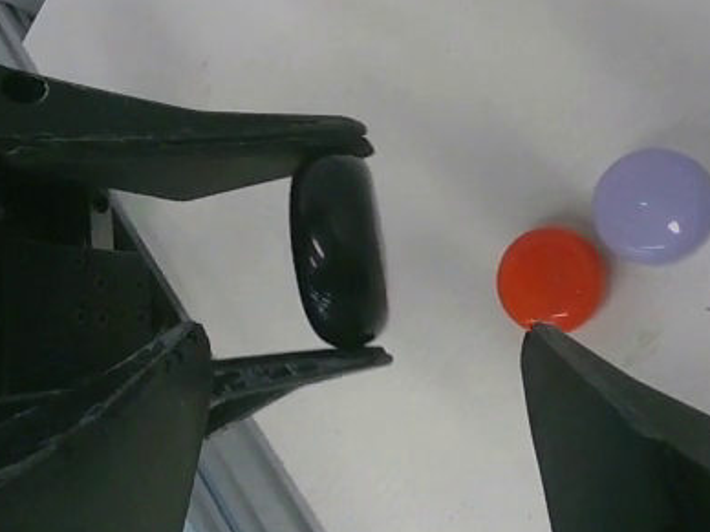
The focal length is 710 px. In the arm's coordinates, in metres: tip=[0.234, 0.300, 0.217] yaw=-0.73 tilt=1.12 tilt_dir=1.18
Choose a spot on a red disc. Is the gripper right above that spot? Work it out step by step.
Red disc: pixel (551, 273)
Spot straight below the gripper: (629, 340)
Gap right in the image ≈ -0.027 m
Gap up in the image ≈ 0.030 m
Image right, in the arm's axes = (cos(yaw), sin(yaw)) = (cos(-0.73), sin(-0.73)) = (0.745, -0.667)
Image up, in the arm's axes = (-sin(yaw), cos(yaw)) = (0.667, 0.745)
Move = gap right * image right + gap up * image up = -0.027 * (0.745, -0.667) + 0.030 * (0.667, 0.745) = (0.000, 0.040) m
New position = tip + move = (0.234, 0.300) + (0.000, 0.040) = (0.234, 0.340) m
Distance to move = sqrt(0.000^2 + 0.040^2) = 0.040 m
Lined up (within 0.02 m)? 0.040 >= 0.02, so no
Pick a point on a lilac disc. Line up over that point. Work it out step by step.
Lilac disc: pixel (654, 203)
Spot straight below the gripper: (629, 340)
Gap right in the image ≈ 0.019 m
Gap up in the image ≈ 0.056 m
Image right, in the arm's axes = (cos(yaw), sin(yaw)) = (cos(-0.73), sin(-0.73)) = (0.745, -0.667)
Image up, in the arm's axes = (-sin(yaw), cos(yaw)) = (0.667, 0.745)
Move = gap right * image right + gap up * image up = 0.019 * (0.745, -0.667) + 0.056 * (0.667, 0.745) = (0.052, 0.029) m
New position = tip + move = (0.234, 0.300) + (0.052, 0.029) = (0.286, 0.329) m
Distance to move = sqrt(0.052^2 + 0.029^2) = 0.060 m
Lined up to begin with (within 0.02 m)? 0.060 >= 0.02, so no
